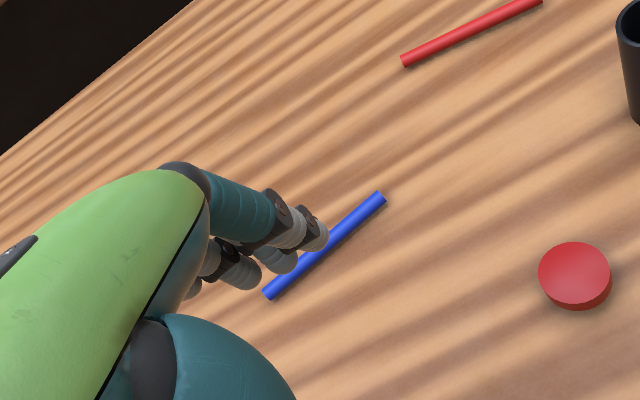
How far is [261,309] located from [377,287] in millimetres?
119

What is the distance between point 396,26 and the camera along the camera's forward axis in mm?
610

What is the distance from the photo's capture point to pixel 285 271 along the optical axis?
22.6cm

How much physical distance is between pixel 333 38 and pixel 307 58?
0.039m

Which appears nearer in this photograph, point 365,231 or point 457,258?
point 457,258

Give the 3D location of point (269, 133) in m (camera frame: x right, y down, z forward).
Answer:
(-0.058, -0.076, 0.634)

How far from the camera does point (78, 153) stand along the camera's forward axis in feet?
2.789

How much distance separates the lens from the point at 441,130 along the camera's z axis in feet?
1.664

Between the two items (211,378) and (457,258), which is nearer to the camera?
(211,378)

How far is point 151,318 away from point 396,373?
1.125 ft

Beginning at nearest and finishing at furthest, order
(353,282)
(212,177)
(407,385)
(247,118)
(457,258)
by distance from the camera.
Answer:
(212,177) → (407,385) → (457,258) → (353,282) → (247,118)

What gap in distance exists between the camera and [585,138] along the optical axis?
43.0cm

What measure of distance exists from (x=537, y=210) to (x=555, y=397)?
13.7 cm

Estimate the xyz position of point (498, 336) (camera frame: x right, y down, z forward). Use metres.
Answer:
(0.126, 0.097, 0.391)

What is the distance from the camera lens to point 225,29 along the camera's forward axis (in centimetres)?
80.3

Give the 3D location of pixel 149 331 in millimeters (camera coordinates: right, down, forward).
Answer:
(-30, 23, 96)

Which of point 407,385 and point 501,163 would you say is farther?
point 501,163

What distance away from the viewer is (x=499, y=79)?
1.645 ft

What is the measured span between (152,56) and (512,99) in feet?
1.989

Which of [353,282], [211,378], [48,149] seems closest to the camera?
[211,378]

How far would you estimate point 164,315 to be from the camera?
10.3 cm

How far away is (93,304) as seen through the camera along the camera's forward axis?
0.292ft

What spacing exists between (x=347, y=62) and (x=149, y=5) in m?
1.268
